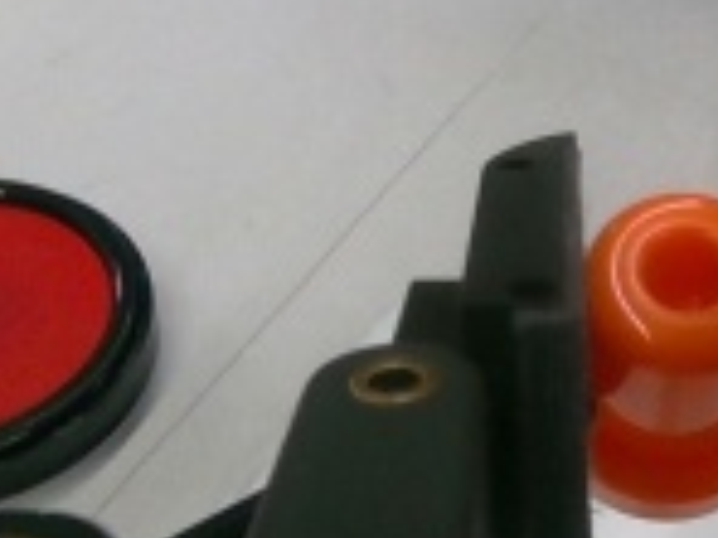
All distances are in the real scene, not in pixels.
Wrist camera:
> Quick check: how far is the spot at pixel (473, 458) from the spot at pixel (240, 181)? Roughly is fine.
19 cm
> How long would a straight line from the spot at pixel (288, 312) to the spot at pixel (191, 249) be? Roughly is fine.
3 cm
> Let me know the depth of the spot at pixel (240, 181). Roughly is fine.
25 cm
